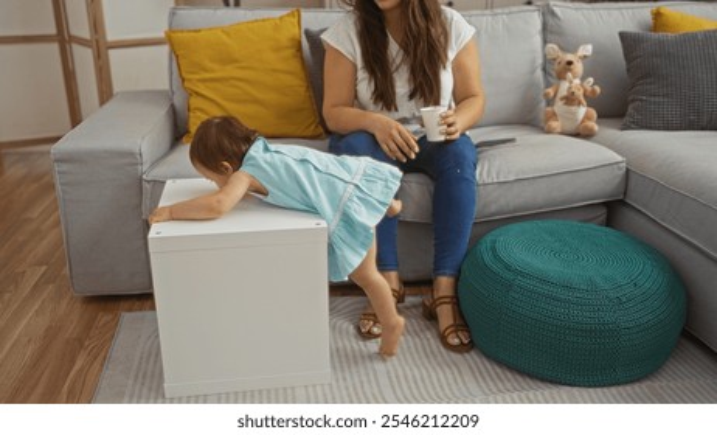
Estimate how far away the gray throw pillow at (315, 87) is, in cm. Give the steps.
Edge pixels: (323, 27), (326, 134)
Physical size ~ 34.5 cm
Size in the image = sqrt((326 - 323)**2 + (134 - 27)**2) = 107 px
Focal length ~ 730 px
Distance from the camera = focal length * physical size / size in the image = 730 * 34.5 / 107 = 235.4 cm
